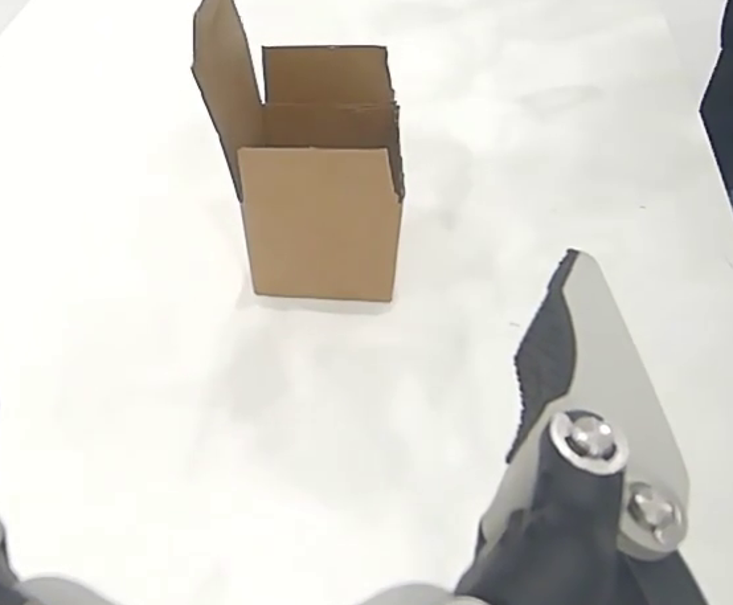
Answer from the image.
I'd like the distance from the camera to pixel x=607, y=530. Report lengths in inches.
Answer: approximately 3.3 inches
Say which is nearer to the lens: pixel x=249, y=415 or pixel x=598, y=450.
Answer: pixel x=598, y=450
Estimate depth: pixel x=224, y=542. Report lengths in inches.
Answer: approximately 11.8 inches
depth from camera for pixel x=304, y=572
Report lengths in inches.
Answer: approximately 11.6 inches
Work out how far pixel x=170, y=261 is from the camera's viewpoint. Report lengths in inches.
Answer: approximately 15.5 inches
